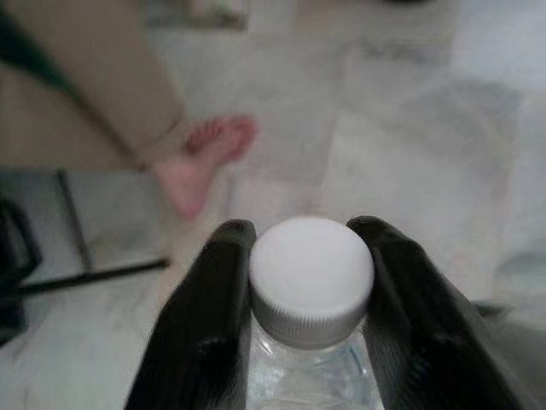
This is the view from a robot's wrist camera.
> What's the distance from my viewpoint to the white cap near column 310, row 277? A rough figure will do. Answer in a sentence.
The z-distance from the camera to the white cap near column 310, row 277 is 0.07 m.
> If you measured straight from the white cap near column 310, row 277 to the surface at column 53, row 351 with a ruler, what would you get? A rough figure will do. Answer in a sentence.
The real-world distance between the white cap near column 310, row 277 and the surface at column 53, row 351 is approximately 0.98 m.
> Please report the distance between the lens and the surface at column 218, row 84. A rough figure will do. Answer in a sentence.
Seen from the camera, the surface at column 218, row 84 lies at a depth of 0.82 m.
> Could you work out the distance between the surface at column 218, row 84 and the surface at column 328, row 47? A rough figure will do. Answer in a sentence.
The straight-line distance between the surface at column 218, row 84 and the surface at column 328, row 47 is 0.27 m.
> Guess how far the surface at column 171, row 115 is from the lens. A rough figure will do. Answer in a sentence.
The z-distance from the camera to the surface at column 171, row 115 is 0.50 m.
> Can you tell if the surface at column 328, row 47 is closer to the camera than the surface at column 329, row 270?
No.
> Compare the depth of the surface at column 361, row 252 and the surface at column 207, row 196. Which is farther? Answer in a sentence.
Seen from the camera, of the surface at column 361, row 252 and the surface at column 207, row 196 the further one is the surface at column 207, row 196.
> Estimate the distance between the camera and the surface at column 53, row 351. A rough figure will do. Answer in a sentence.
The camera is separated from the surface at column 53, row 351 by 0.83 m.
